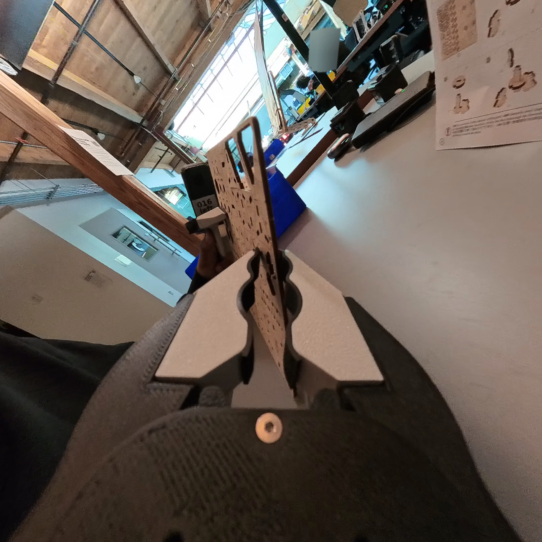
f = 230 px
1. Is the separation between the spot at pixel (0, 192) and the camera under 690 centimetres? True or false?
true
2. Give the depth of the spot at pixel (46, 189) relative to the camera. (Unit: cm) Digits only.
349.8
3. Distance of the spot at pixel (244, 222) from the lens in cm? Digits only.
16.8
